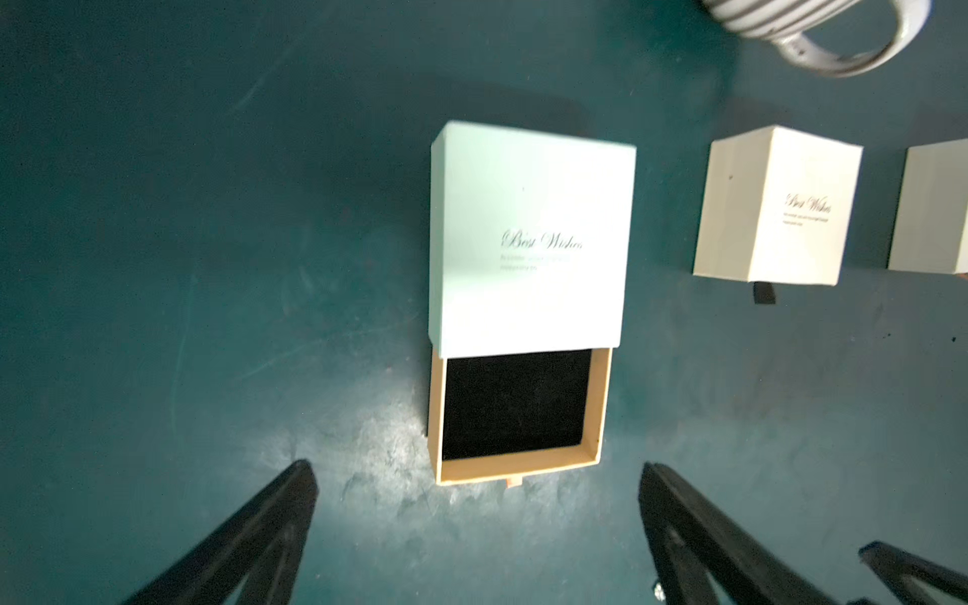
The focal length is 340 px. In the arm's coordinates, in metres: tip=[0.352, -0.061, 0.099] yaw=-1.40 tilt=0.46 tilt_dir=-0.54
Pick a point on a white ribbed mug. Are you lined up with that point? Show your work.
White ribbed mug: pixel (781, 26)
Spot straight below the gripper: (438, 393)
Error right in the picture ≈ 0.176 m
Error up in the picture ≈ 0.168 m
Picture right, in the arm's axes = (cos(yaw), sin(yaw)) = (cos(-1.40), sin(-1.40)) = (0.170, -0.985)
Picture up, in the arm's axes = (-sin(yaw), cos(yaw)) = (0.985, 0.170)
Move = error right · picture right + error up · picture up = 0.176 · (0.170, -0.985) + 0.168 · (0.985, 0.170) = (0.195, -0.145) m
New position = tip + move = (0.352, -0.061) + (0.195, -0.145) = (0.547, -0.206) m
Distance to move = √(0.195² + (-0.145)²) = 0.243 m
Lined up (within 0.02 m)? 0.243 ≥ 0.02, so no
